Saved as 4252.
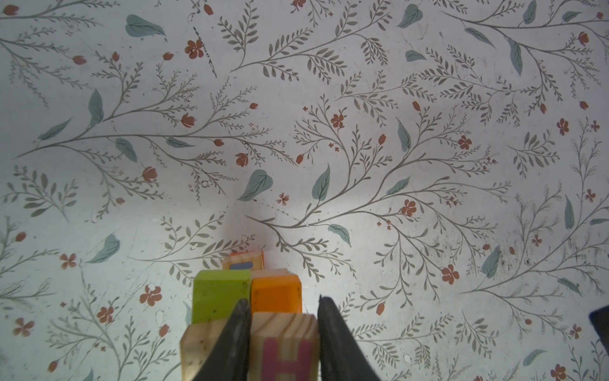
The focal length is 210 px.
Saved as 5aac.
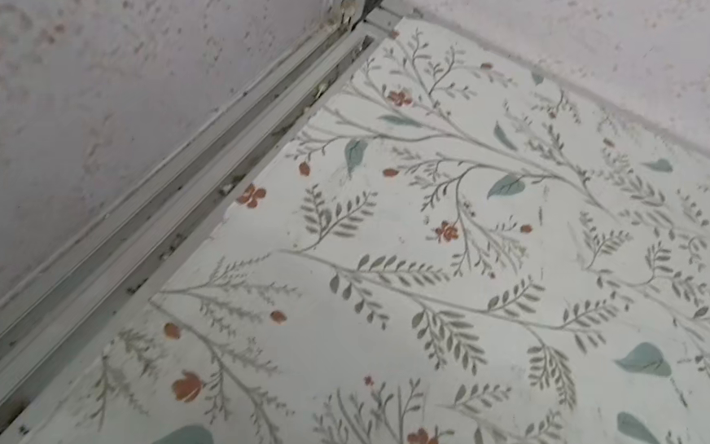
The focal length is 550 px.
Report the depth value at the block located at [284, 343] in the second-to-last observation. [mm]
75
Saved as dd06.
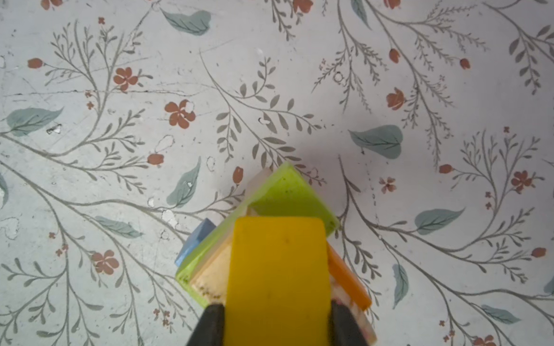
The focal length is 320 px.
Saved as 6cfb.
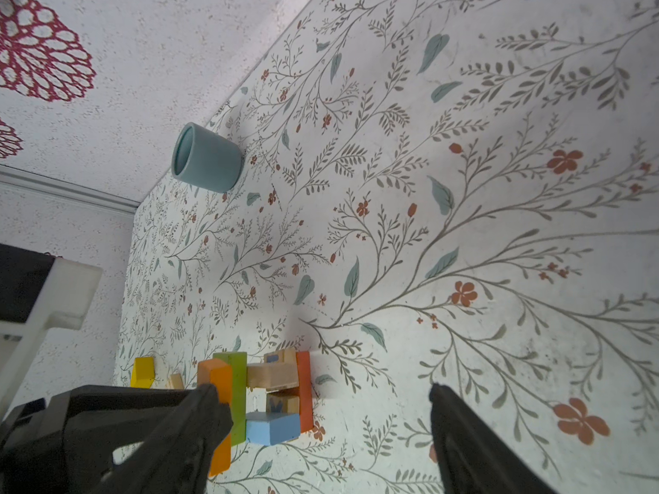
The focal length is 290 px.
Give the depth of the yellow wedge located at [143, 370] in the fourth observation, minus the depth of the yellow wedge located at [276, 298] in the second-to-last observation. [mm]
406
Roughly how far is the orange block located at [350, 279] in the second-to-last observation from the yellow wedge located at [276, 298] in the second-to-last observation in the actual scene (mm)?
48
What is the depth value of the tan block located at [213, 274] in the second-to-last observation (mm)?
111
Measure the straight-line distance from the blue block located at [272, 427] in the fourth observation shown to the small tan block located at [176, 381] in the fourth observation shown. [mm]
297
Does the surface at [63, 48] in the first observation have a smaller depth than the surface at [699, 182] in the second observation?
Yes.
